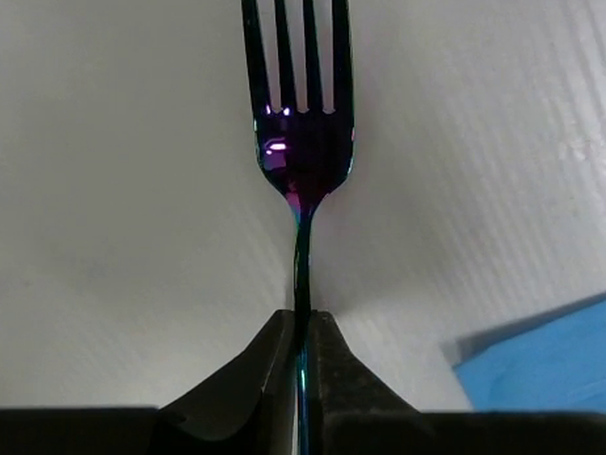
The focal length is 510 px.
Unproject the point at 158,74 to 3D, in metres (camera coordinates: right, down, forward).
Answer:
(-0.036, -0.038, 0.132)

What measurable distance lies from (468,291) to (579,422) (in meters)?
0.112

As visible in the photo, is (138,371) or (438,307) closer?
(438,307)

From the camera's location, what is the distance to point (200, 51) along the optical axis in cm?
12.8

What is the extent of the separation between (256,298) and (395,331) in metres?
0.043

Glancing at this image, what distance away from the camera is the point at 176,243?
5.97 inches

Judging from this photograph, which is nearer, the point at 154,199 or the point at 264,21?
the point at 264,21

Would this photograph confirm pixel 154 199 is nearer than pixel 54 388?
Yes

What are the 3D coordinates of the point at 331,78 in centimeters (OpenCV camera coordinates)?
(0.7, -3.5, 12.2)

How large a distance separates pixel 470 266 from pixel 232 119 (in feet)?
0.242

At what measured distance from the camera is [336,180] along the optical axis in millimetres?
130

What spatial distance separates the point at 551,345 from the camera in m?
0.142

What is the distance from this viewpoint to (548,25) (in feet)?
0.365

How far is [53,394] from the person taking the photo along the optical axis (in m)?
0.189

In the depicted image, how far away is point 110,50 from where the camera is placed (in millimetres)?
131

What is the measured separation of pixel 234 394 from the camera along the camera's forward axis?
0.084 metres

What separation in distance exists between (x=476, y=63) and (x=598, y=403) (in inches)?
4.22

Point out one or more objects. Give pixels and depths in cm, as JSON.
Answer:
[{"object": "dark iridescent metal fork", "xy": [302, 158], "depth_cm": 12.7}]
